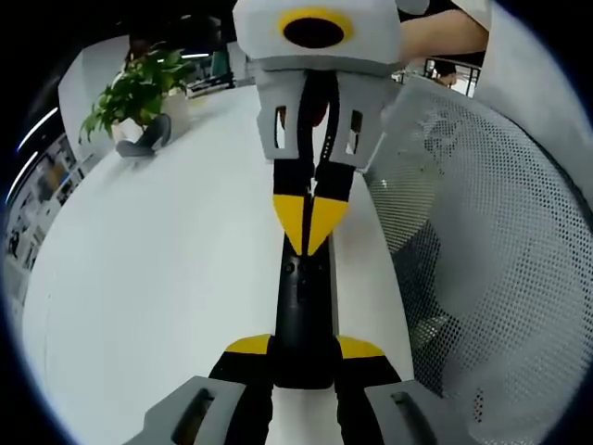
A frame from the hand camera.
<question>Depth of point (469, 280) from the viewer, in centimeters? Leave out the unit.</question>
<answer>13.7</answer>
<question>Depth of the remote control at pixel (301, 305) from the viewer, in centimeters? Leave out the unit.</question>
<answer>12.5</answer>
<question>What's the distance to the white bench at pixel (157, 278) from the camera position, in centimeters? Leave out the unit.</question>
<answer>14.9</answer>
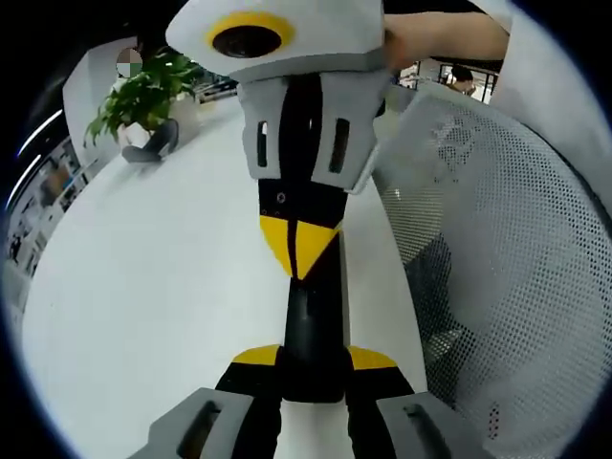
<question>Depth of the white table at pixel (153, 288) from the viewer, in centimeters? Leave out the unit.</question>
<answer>14.8</answer>
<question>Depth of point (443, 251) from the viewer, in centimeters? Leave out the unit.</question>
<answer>18.8</answer>
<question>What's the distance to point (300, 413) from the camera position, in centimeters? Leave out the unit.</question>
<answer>9.5</answer>
